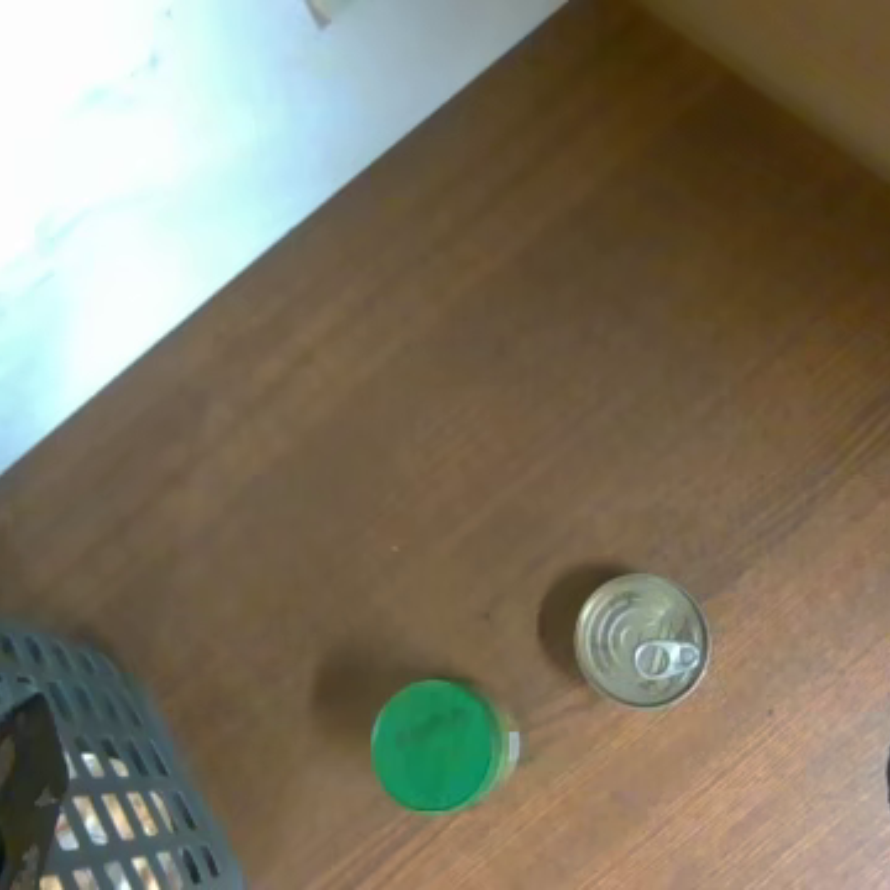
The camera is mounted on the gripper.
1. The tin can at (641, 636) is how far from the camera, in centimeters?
45.8 centimeters
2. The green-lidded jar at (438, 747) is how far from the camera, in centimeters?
41.3 centimeters
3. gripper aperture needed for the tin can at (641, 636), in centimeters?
7.5 centimeters
